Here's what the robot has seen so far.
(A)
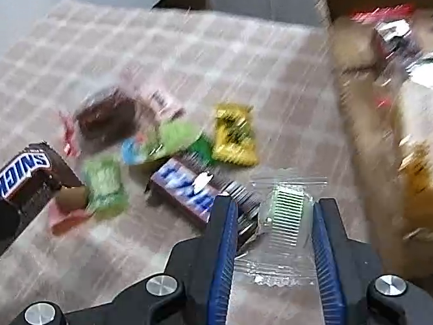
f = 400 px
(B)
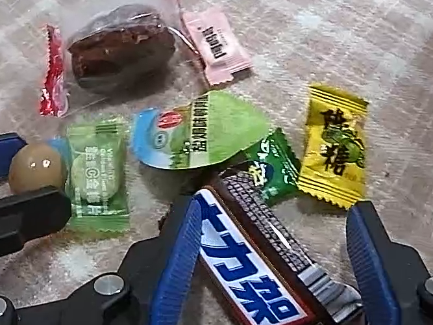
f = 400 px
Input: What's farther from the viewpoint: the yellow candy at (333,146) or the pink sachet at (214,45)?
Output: the pink sachet
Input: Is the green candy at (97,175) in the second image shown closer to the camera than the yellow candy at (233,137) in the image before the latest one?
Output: yes
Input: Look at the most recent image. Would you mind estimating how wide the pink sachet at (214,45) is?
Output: 0.019 m
